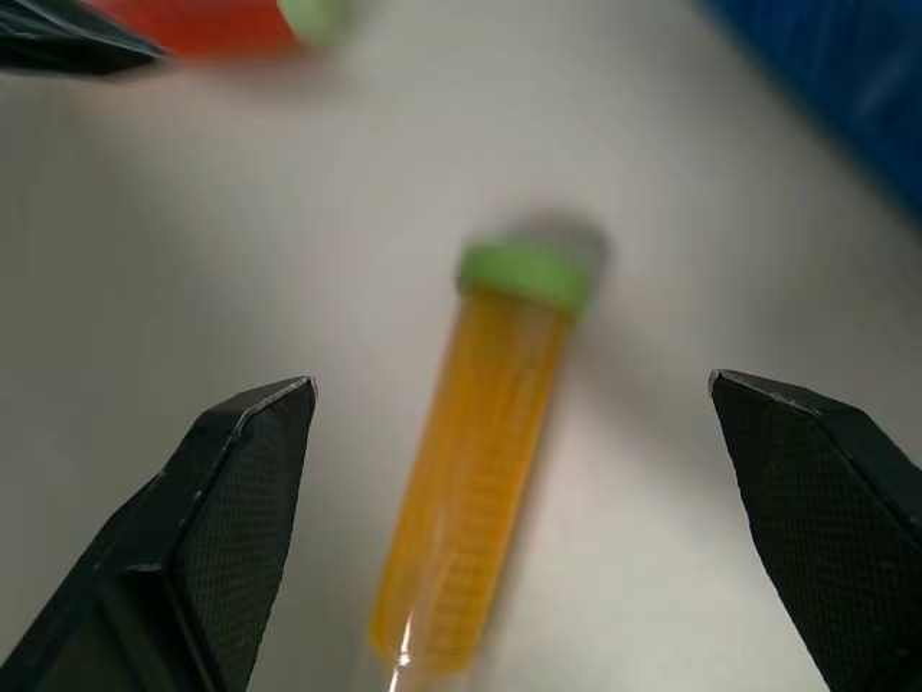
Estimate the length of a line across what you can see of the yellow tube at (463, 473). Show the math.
Physical size ≈ 3.0 cm
Edges: (416, 461), (521, 488)
Size in pixels = sqrt((521 - 416)^2 + (488 - 461)^2) = 108 px
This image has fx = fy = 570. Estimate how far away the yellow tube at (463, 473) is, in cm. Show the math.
Distance from the camera = focal length * physical size / size in pixels = 570 * 3.0 / 108 = 15.8 cm
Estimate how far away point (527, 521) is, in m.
0.155
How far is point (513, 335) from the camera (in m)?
0.149
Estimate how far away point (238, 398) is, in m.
0.081
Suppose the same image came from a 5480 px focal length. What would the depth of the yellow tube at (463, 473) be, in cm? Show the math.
Distance from the camera = focal length * physical size / size in pixels = 5480 * 3.0 / 108 = 152.2 cm
